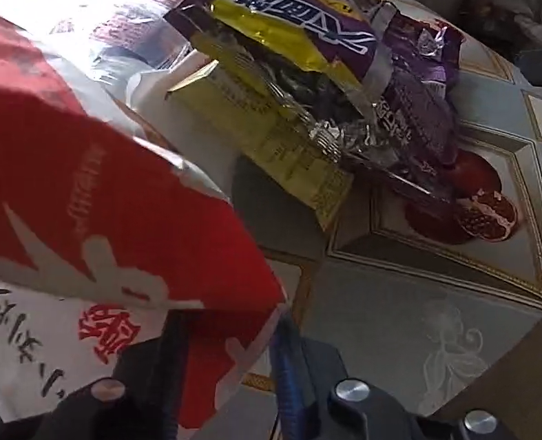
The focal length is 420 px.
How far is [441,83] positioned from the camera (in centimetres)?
26.1

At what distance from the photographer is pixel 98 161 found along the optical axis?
0.073m

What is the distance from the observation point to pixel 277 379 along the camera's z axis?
0.301 feet

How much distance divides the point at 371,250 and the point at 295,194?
4.8 centimetres

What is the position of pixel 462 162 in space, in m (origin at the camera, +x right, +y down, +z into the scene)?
(0.118, -0.034, 0.242)

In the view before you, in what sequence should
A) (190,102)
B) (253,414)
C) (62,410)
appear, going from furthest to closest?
(190,102) > (253,414) > (62,410)

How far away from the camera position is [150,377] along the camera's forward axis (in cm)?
8.2

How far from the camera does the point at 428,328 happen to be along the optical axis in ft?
0.582

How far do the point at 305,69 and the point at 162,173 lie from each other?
106 mm

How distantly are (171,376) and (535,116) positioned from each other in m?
0.319

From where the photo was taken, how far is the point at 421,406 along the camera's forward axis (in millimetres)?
156

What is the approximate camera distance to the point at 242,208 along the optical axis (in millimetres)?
219

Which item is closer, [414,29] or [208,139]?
[208,139]

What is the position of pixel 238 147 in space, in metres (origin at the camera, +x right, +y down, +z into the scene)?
(-0.014, -0.031, 0.183)

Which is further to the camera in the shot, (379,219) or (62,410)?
(379,219)

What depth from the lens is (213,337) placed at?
0.342 feet

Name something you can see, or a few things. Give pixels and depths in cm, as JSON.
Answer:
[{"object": "table", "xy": [484, 298], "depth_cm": 18.5}, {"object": "red bag", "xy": [44, 174], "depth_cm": 6.8}]

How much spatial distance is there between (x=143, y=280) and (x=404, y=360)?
127 millimetres
